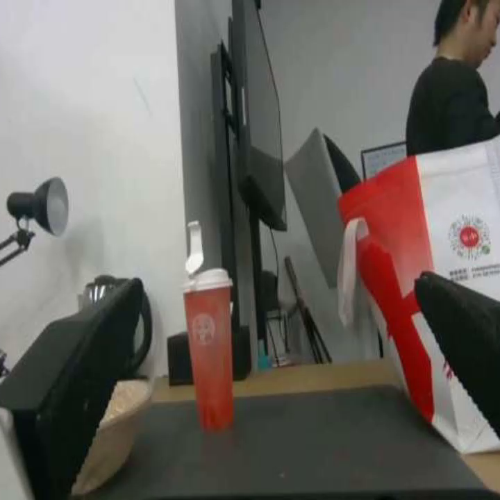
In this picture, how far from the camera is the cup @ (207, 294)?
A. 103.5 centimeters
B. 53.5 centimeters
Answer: B
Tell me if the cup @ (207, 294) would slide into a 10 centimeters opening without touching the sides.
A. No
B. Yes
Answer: B
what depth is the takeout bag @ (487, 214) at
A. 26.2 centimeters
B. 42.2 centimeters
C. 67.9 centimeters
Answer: B
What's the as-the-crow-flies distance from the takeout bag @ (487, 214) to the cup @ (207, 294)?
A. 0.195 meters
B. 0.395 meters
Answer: B
